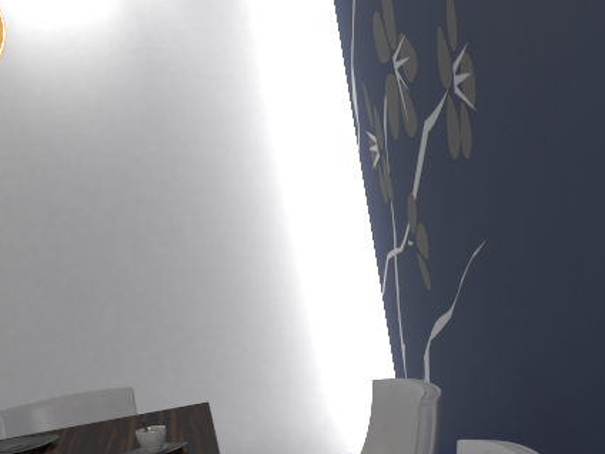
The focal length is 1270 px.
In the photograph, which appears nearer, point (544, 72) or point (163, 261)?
point (544, 72)

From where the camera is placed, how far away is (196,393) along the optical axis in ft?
21.6

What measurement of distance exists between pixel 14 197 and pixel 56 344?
78 centimetres

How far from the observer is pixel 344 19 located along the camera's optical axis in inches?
239

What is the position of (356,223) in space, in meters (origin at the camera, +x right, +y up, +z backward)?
(0.28, 0.02, -6.65)

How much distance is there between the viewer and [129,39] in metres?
6.51

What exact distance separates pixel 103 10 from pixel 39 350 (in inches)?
69.8

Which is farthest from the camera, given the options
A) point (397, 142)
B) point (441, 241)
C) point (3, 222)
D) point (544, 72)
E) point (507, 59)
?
point (3, 222)

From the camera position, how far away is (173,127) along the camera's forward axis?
6536 mm

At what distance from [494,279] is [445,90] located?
0.68 m

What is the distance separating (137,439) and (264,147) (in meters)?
3.36

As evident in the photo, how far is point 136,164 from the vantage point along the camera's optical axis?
257 inches

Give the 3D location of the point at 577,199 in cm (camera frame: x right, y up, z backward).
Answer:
(67, 7, -311)

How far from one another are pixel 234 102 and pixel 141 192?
669 millimetres

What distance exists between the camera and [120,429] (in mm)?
3903

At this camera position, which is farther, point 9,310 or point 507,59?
point 9,310

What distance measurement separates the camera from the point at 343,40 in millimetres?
6219

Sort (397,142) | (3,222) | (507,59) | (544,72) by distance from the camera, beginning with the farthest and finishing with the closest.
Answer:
(3,222), (397,142), (507,59), (544,72)

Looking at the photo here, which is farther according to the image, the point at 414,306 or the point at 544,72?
the point at 414,306

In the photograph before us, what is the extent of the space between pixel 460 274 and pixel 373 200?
5.41ft

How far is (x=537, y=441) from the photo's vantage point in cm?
387

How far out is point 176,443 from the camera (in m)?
3.44

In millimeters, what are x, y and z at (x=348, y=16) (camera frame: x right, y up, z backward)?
(217, 987, -5938)
